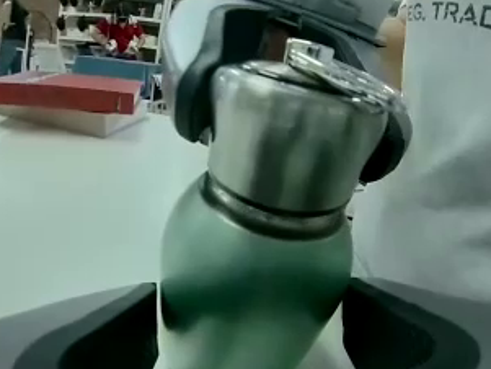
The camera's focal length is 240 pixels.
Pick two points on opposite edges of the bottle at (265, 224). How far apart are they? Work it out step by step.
Real span ≈ 5.0 cm
Edges: (182, 197), (351, 252)
Apparent span = √((351 - 182)² + (252 - 197)²) = 178 px
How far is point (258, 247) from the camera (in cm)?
5.5
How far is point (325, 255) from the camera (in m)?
0.059
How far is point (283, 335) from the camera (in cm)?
6.3
